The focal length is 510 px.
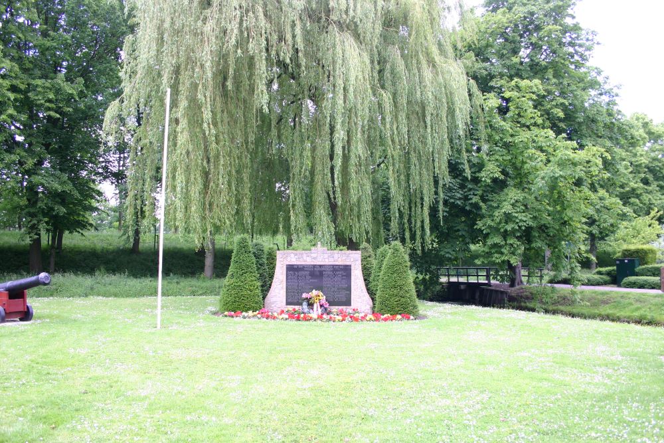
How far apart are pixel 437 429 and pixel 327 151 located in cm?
987

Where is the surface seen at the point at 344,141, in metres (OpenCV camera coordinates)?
(0.33, -2.16, 13.76)

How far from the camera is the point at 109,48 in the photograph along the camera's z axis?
987 inches

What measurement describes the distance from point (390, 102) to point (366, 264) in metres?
4.76

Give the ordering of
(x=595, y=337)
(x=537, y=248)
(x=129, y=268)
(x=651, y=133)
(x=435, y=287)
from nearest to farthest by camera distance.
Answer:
(x=595, y=337) < (x=537, y=248) < (x=435, y=287) < (x=129, y=268) < (x=651, y=133)

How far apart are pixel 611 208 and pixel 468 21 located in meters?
10.8

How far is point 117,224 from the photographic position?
4066 cm

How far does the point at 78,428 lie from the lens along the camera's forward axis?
4.93 meters

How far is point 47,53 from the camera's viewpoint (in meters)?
22.1

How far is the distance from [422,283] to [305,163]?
34.5 feet

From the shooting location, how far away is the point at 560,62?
22062 millimetres

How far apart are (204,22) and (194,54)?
0.96m

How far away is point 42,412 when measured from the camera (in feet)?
17.4

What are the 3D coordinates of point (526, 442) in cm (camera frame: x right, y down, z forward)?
(178, 201, 462)

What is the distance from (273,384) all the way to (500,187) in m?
15.5

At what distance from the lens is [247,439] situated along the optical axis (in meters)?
4.75

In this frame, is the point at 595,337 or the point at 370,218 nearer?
the point at 595,337

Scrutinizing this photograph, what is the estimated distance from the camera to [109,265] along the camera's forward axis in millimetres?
27297

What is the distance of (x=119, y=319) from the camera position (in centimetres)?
1188

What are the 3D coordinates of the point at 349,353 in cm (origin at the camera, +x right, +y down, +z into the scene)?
(29, 216, 835)

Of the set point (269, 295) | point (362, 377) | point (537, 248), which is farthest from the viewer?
point (537, 248)

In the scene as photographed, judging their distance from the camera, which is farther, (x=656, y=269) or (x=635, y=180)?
(x=635, y=180)
